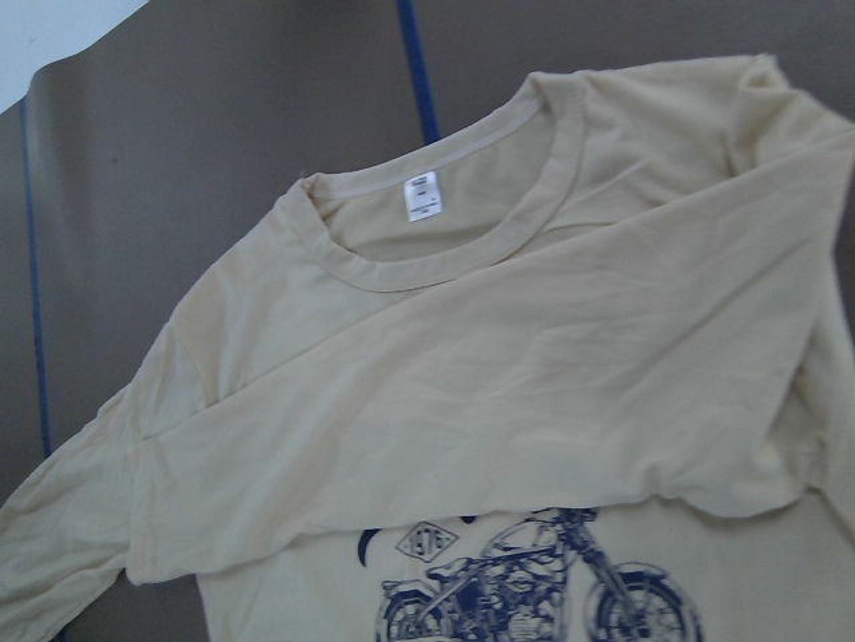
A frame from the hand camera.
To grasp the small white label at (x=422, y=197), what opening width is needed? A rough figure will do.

Around 2 cm across.

